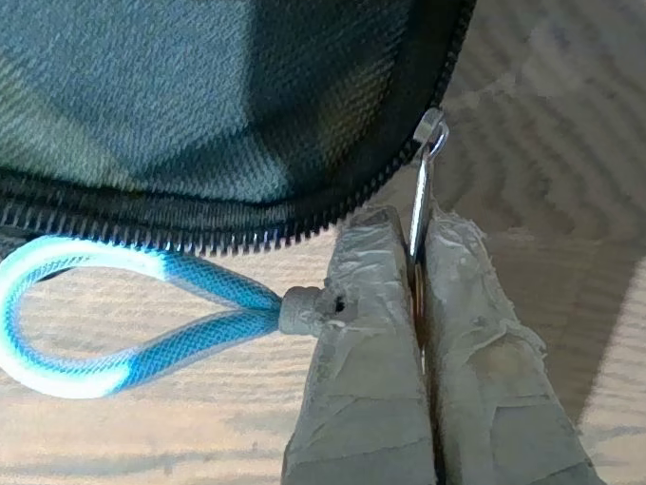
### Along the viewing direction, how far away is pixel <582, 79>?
About 275 mm.

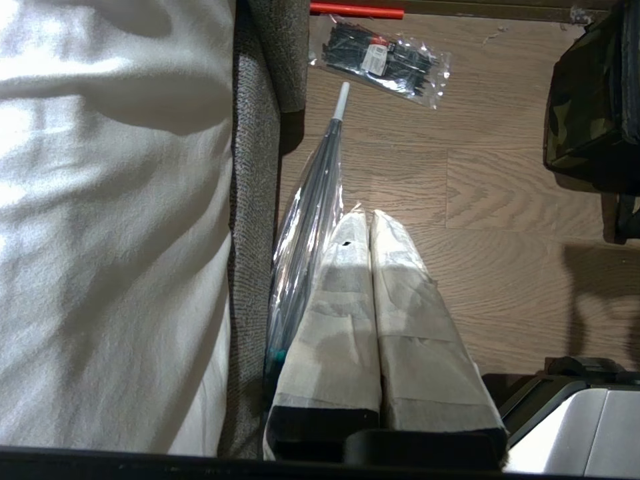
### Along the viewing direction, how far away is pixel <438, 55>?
About 711 mm.

